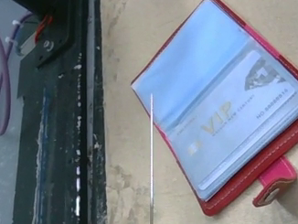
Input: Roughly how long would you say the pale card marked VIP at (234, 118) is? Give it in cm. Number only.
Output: 8.8
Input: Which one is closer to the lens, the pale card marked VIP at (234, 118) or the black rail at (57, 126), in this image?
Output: pale card marked VIP
